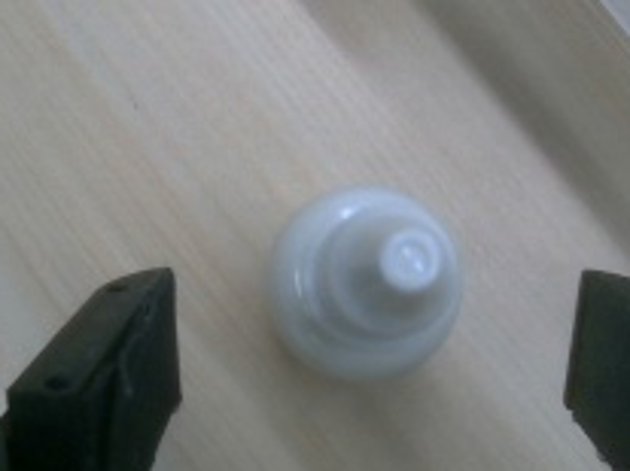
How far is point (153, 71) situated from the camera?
15.4cm

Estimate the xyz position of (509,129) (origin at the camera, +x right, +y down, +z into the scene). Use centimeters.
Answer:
(4.6, -2.5, 15.8)

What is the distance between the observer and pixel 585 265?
0.16 meters

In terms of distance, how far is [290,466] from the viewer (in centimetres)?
14.6

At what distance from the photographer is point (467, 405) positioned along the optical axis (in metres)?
0.15

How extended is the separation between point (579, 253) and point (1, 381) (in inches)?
5.32

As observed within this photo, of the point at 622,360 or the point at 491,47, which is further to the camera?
the point at 491,47

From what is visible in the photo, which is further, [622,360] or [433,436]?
[433,436]

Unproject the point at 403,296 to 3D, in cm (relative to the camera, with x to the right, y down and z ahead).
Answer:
(1.9, 1.3, 14.3)

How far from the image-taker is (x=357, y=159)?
155 mm

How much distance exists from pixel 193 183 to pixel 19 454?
92 millimetres

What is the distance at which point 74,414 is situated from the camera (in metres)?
0.07

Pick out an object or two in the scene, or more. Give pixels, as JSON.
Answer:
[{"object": "small white bottle", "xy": [366, 281]}]

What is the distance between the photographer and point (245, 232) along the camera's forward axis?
0.496 ft

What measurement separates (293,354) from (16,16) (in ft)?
0.33

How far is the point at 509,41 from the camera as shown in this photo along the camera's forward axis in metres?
0.16

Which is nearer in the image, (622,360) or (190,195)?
(622,360)
